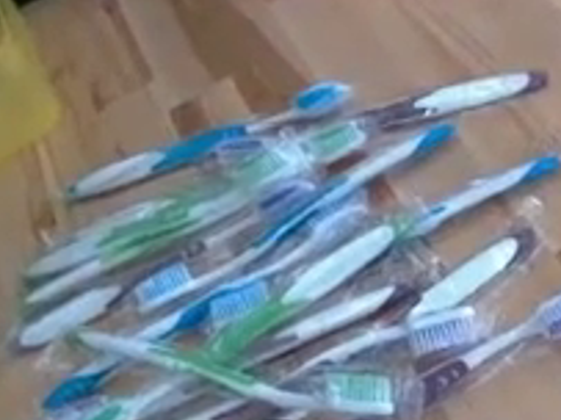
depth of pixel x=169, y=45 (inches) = 25
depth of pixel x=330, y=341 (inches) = 16
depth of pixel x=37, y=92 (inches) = 24
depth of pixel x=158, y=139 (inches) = 22
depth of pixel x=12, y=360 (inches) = 19
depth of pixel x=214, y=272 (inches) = 18
